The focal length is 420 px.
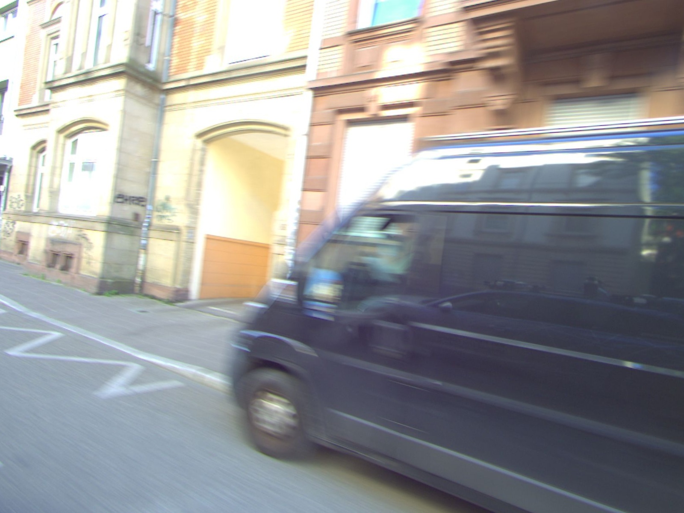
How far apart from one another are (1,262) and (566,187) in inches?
714

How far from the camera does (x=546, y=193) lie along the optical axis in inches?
87.9

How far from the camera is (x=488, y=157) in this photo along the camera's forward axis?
7.84 feet

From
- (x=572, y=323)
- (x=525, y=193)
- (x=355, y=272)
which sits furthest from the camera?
(x=355, y=272)

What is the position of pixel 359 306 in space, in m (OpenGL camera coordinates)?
(0.13, -0.33, -2.89)

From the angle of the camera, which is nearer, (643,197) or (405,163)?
(643,197)

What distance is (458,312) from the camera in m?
2.44

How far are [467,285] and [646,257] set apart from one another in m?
0.87

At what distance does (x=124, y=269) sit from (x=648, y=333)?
10764 millimetres

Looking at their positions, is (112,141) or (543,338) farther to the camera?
(112,141)

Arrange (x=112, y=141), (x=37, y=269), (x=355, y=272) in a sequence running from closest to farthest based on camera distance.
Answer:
(x=355, y=272), (x=112, y=141), (x=37, y=269)

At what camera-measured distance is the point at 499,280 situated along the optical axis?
2306 millimetres

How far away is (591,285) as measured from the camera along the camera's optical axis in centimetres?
208

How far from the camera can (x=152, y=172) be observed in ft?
35.3

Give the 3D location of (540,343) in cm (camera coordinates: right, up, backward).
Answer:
(104, -44, -216)

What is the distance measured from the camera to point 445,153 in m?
2.62

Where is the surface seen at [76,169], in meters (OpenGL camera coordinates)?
(-7.11, 2.23, -11.60)

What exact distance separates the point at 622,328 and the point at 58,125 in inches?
543

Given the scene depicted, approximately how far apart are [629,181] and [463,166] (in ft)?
2.82

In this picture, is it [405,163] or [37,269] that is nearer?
[405,163]

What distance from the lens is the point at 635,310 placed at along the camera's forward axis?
1.96 m

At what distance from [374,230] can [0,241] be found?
673 inches

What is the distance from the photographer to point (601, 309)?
2029mm
